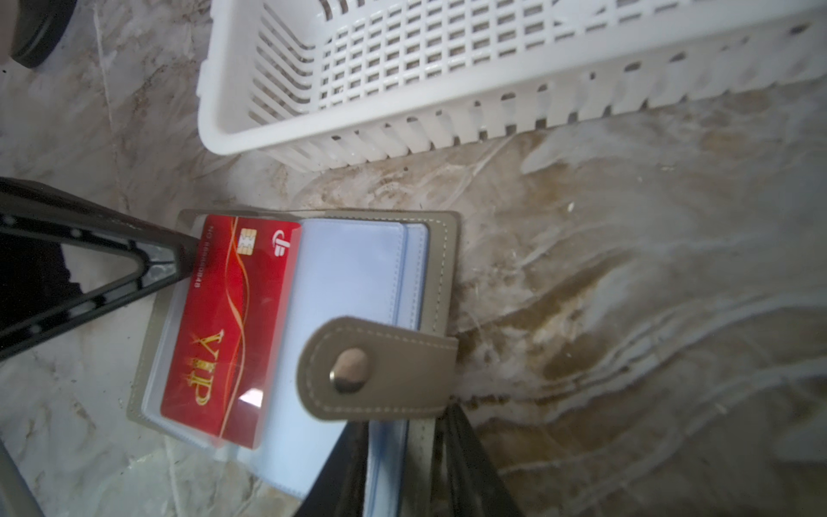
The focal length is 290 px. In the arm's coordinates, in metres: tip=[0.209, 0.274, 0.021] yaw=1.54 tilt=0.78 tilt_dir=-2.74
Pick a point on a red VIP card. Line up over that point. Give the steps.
Red VIP card: pixel (222, 369)
Where the gripper would land: (409, 422)
Offset right in the picture ≈ -0.082 m
Offset up in the picture ≈ 0.012 m
Picture right, in the arm's axes = (cos(yaw), sin(yaw)) = (cos(1.54), sin(1.54)) = (0.031, 1.000)
Picture up, in the arm's axes = (-sin(yaw), cos(yaw)) = (-1.000, 0.031)
Move = offset right × picture right + offset up × picture up = -0.082 × (0.031, 1.000) + 0.012 × (-1.000, 0.031) = (-0.015, -0.082) m
New position = tip + move = (0.209, 0.274) + (-0.015, -0.082) = (0.194, 0.192) m
Length of the move = √((-0.015)² + (-0.082)²) = 0.083 m
Lined up already (within 0.02 m)? 0.083 ≥ 0.02, so no
